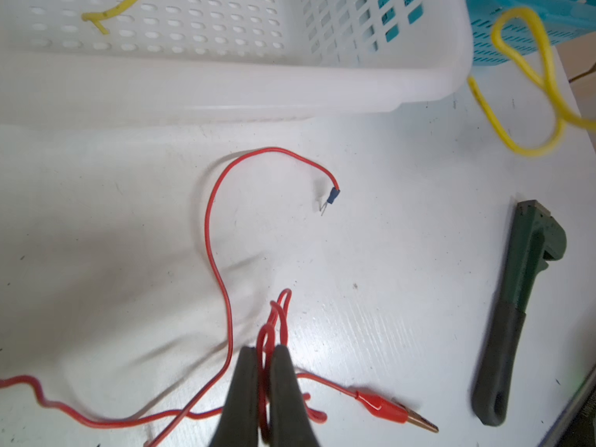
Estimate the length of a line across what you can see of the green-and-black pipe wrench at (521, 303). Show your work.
Physical size: about 22.0 cm
Opposite edges: (493, 426), (544, 207)
Size in pixels = sqrt((544 - 493)^2 + (426 - 207)^2) = 225 px
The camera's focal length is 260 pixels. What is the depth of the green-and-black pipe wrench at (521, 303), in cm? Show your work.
Depth = focal length * physical size / size in pixels = 260 * 22.0 / 225 = 25.4 cm
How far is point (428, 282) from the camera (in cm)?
24.1
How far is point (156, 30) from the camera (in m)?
0.18
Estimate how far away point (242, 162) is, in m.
0.19
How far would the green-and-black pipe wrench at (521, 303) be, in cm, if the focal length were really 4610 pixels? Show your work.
Depth = focal length * physical size / size in pixels = 4610 * 22.0 / 225 = 450.8 cm
